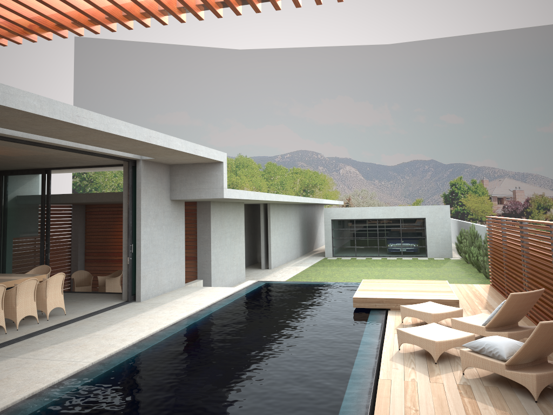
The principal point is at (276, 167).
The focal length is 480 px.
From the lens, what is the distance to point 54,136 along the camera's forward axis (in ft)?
25.1

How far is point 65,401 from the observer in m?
5.18

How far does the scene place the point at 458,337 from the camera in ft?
20.7

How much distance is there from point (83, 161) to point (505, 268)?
32.6 ft

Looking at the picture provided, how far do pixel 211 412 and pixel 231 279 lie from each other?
11932 millimetres

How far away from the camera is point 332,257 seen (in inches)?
1058

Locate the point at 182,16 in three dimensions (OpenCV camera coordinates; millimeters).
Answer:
(-524, -844, 2671)

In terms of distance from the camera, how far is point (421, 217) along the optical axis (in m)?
25.8

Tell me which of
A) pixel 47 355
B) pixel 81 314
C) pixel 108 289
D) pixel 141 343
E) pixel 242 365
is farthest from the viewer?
pixel 108 289

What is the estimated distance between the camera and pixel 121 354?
6.89m

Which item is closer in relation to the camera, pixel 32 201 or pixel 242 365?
pixel 242 365

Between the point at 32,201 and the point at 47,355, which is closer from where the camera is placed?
the point at 47,355

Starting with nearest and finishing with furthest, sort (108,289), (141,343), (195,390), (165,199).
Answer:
(195,390), (141,343), (165,199), (108,289)

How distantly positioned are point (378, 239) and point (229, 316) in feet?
60.5

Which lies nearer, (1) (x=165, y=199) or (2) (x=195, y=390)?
(2) (x=195, y=390)

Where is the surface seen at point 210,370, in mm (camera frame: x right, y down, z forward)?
(-837, 2587, 6084)

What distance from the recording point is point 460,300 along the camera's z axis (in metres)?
10.3

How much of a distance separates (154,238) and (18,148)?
384cm

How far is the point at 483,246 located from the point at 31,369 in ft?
51.1

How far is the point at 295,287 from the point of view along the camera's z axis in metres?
12.5

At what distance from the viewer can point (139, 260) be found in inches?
432

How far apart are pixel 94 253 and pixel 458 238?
17454 mm

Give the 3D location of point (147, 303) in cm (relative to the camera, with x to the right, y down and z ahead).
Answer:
(-287, 304, 1064)
